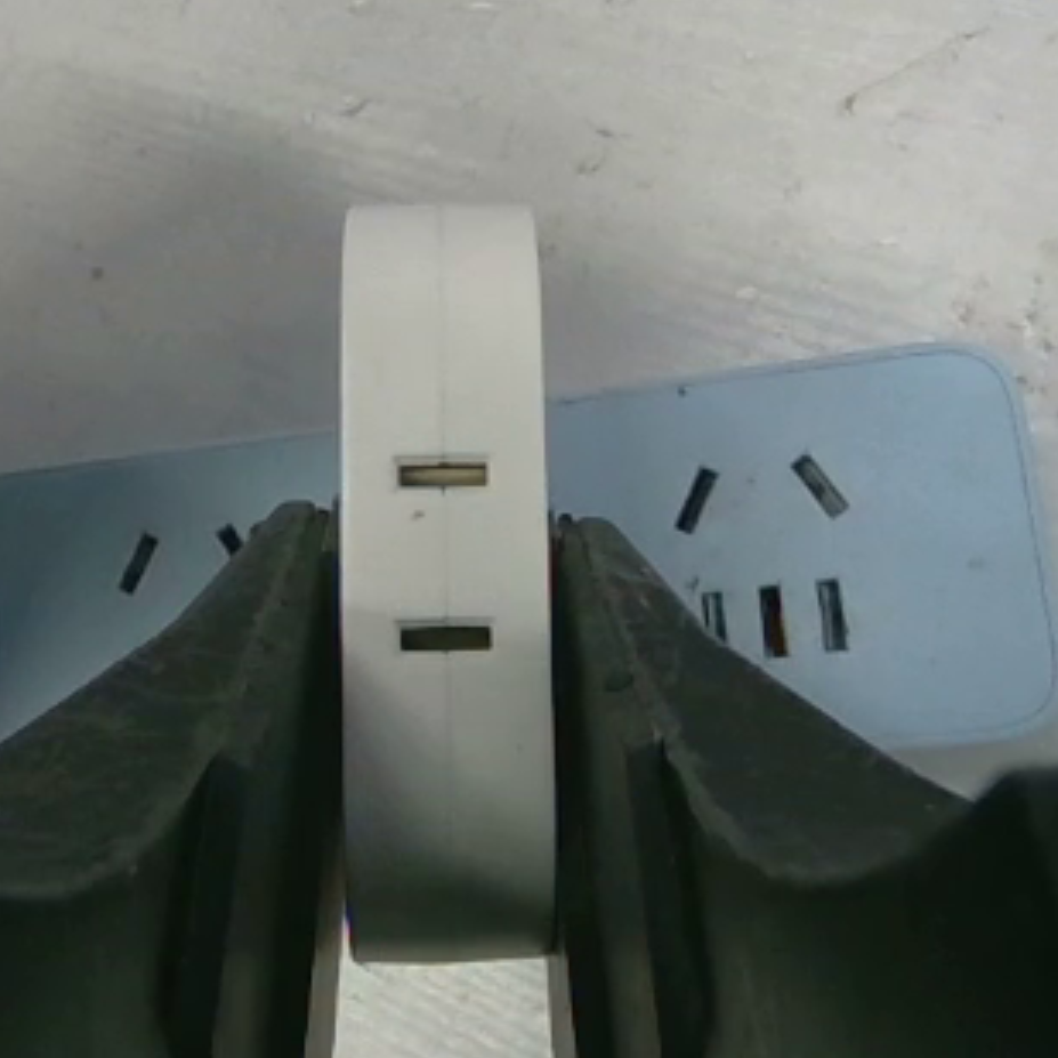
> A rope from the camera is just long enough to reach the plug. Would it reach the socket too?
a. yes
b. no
b
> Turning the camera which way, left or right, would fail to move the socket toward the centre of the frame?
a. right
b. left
b
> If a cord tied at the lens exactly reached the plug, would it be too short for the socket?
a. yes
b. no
a
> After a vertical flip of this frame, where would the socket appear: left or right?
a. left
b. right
b
